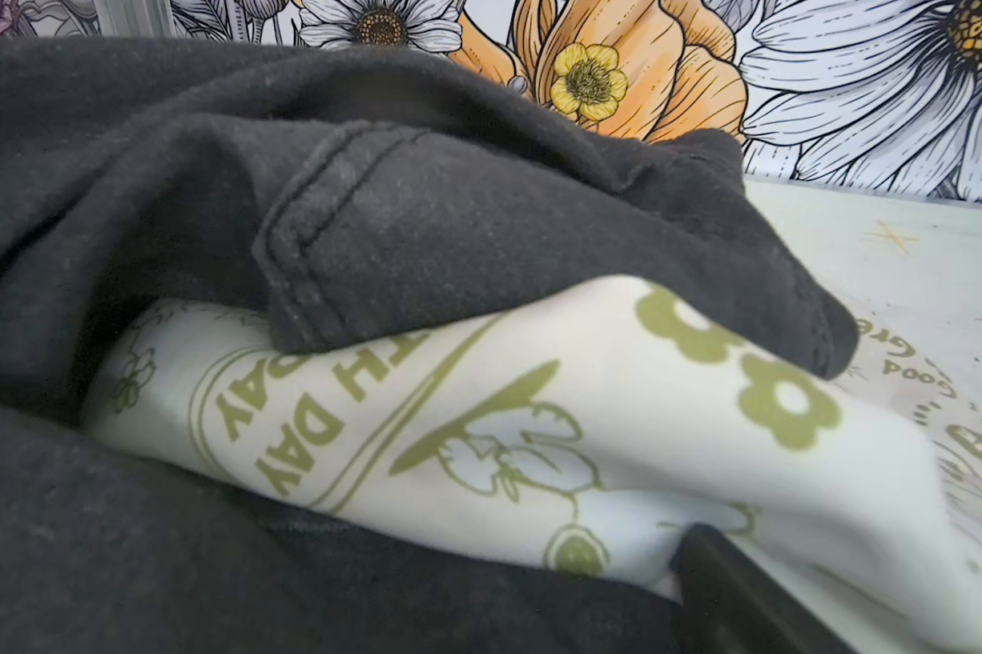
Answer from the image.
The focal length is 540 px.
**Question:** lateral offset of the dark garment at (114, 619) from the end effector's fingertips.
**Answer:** 1.3 inches left to line up with the dark garment.

